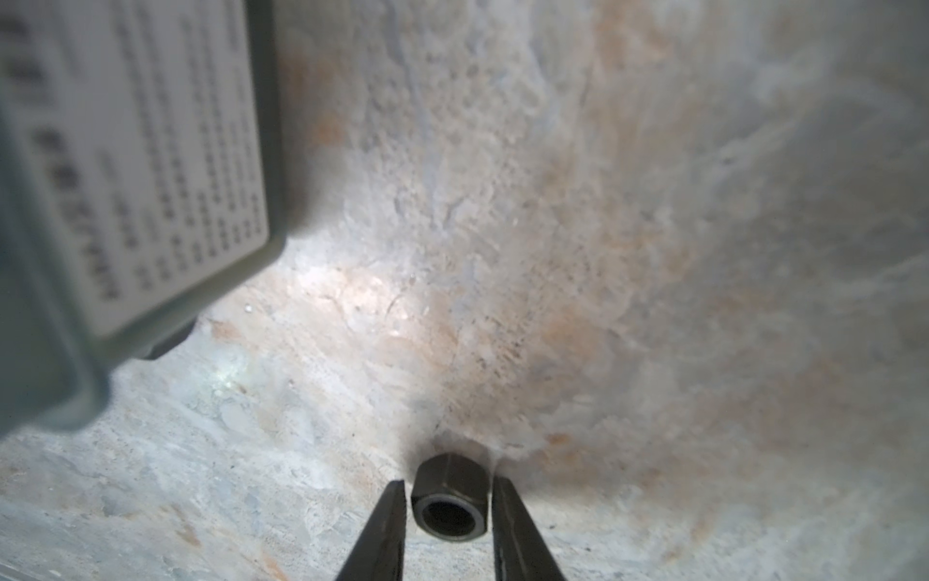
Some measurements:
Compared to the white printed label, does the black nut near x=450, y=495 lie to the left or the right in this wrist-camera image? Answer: Right.
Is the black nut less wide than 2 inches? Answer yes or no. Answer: Yes.
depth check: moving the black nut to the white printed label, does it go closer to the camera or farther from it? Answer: Closer.
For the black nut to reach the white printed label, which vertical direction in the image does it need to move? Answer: Up.
